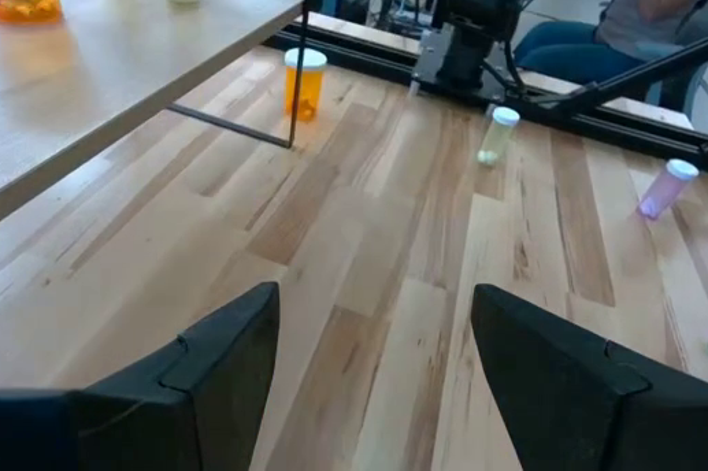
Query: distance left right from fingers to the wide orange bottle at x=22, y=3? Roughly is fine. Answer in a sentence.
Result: Laterally, the wide orange bottle at x=22, y=3 lies away from the gripper tips by 20 cm to the left.
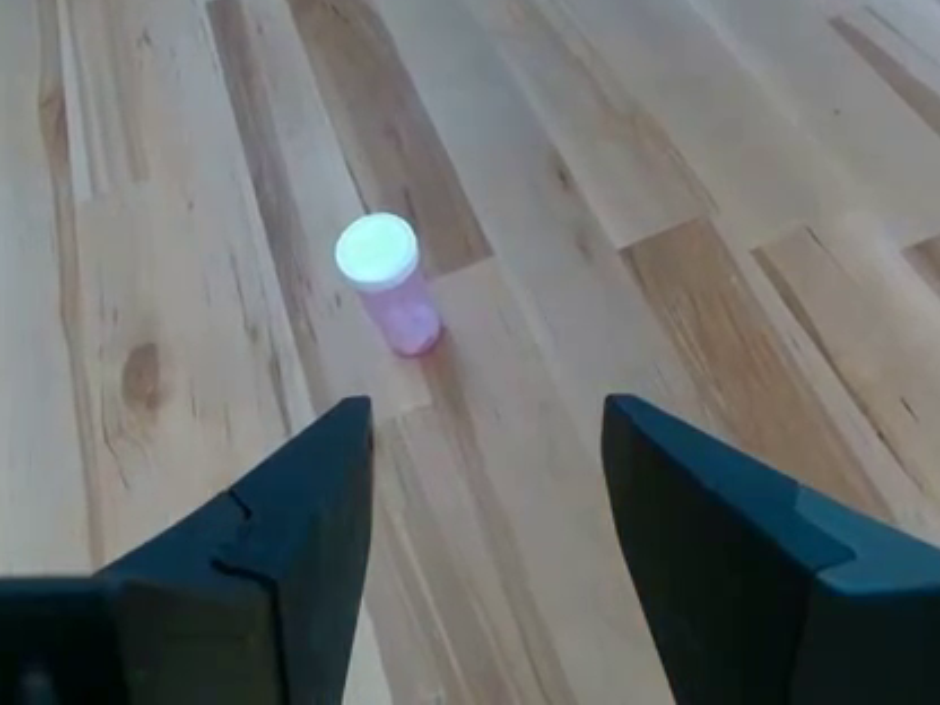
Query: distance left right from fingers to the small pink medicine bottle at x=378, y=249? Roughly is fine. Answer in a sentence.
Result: Laterally, the small pink medicine bottle at x=378, y=249 lies away from the gripper tips by 3 cm to the left.
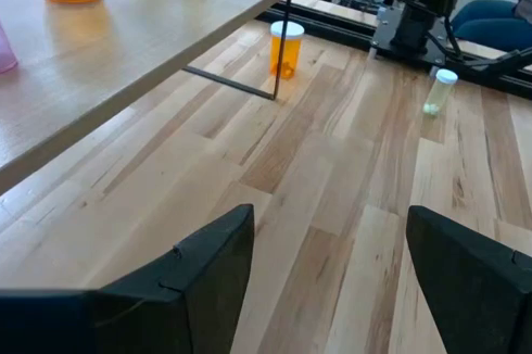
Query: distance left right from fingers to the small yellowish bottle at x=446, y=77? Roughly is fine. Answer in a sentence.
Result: Laterally, the small yellowish bottle at x=446, y=77 lies away from the gripper tips by 18 cm to the right.
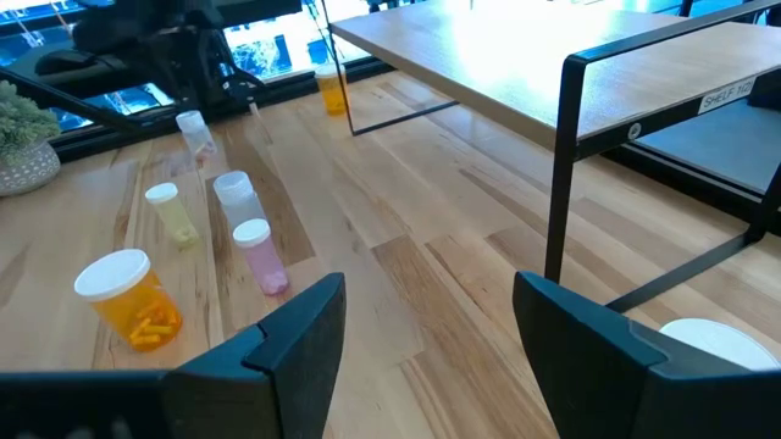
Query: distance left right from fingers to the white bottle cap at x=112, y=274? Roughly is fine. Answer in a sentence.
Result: Laterally, the white bottle cap at x=112, y=274 lies away from the gripper tips by 20 cm to the left.
